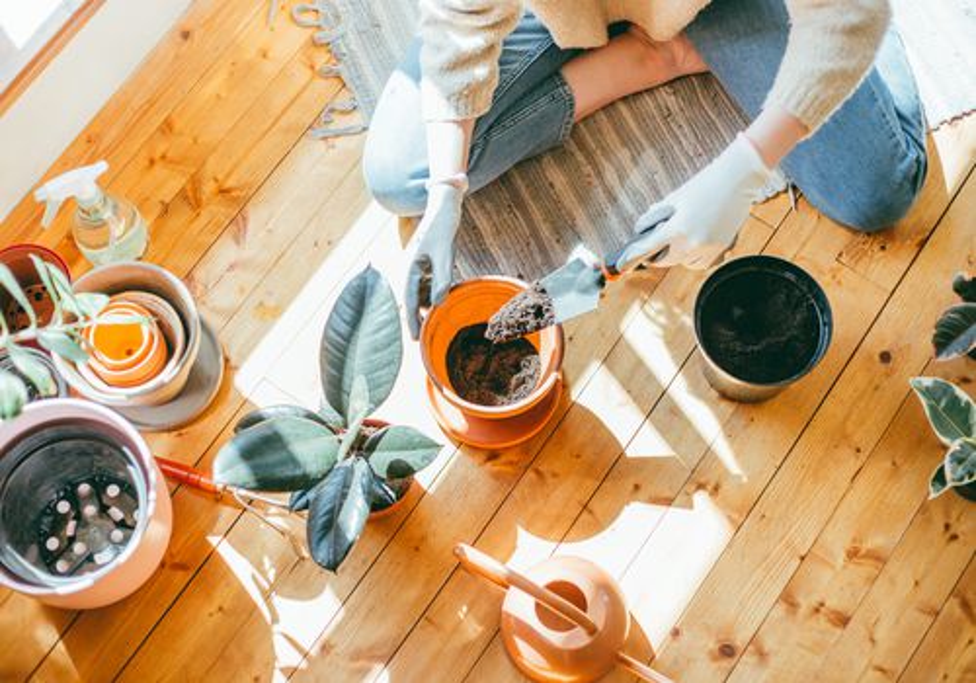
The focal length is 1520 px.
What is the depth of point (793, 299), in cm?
174.7
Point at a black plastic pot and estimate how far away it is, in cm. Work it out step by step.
Position in the image: (760, 326)
Opposite edges: (732, 399), (787, 262)
Size in the image = sqrt((787 - 732)^2 + (399 - 262)^2) = 148 px
True size: about 17.0 cm
Distance = focal length * true size / size in the image = 1520 * 17.0 / 148 = 174.6 cm
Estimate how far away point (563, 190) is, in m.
1.898
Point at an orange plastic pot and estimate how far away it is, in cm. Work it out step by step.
Position in the image: (475, 414)
Opposite edges: (461, 283), (510, 445)
Size in the image = sqrt((510 - 461)^2 + (445 - 283)^2) = 169 px
True size: about 19.1 cm
Distance = focal length * true size / size in the image = 1520 * 19.1 / 169 = 171.8 cm
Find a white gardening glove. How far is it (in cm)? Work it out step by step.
Position in the image: (432, 252)
Opposite edges: (412, 336), (449, 184)
Size in the image = sqrt((449 - 412)^2 + (336 - 184)^2) = 156 px
True size: about 17.6 cm
Distance = focal length * true size / size in the image = 1520 * 17.6 / 156 = 171.5 cm
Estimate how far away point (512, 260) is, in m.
1.872
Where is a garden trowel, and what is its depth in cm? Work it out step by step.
Position in the image: (569, 289)
Opposite edges: (487, 336), (654, 241)
Size in the image = sqrt((654 - 487)^2 + (336 - 241)^2) = 192 px
True size: about 21.0 cm
Distance = focal length * true size / size in the image = 1520 * 21.0 / 192 = 166.2 cm
